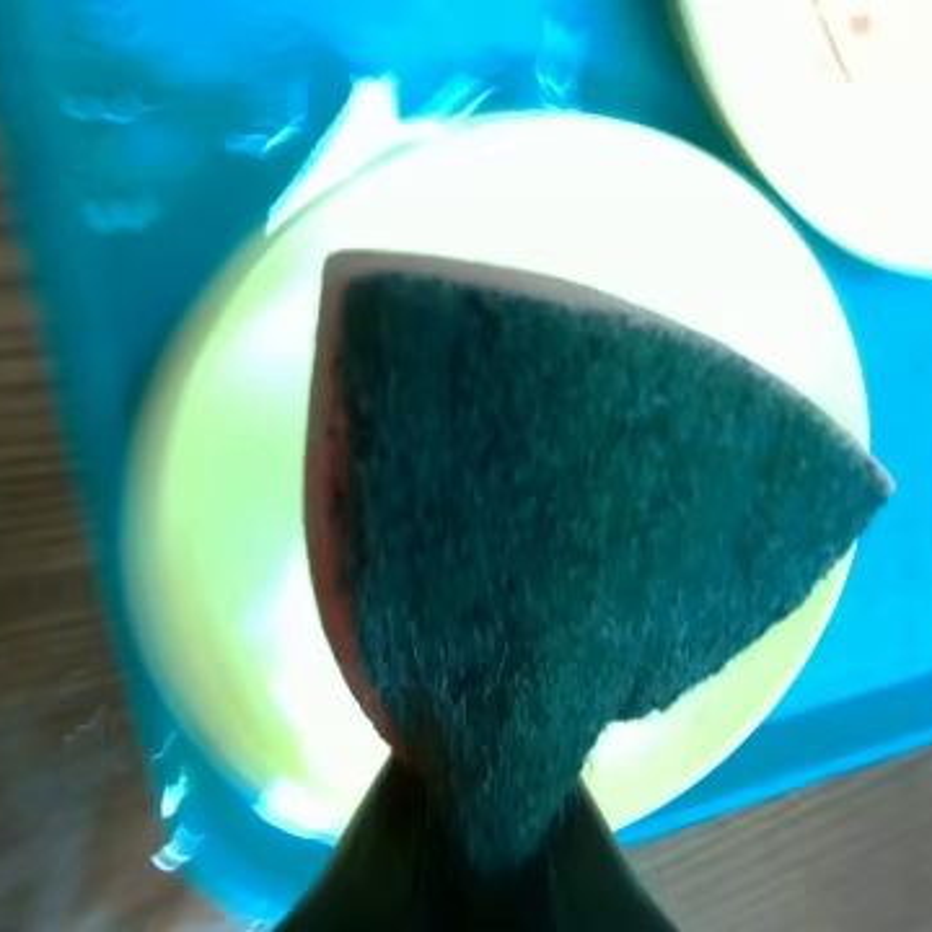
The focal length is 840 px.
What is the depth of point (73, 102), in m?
0.169
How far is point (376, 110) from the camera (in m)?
0.189
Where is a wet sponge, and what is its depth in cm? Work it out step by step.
Position in the image: (609, 503)
Endpoints: (357, 645), (690, 334)
Size in the image = √((690 - 357)² + (645 - 334)²) = 456 px
True size ≈ 3.7 cm
Distance = focal length · true size / size in the image = 840 · 3.7 / 456 = 6.8 cm
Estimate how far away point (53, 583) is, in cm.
19.4
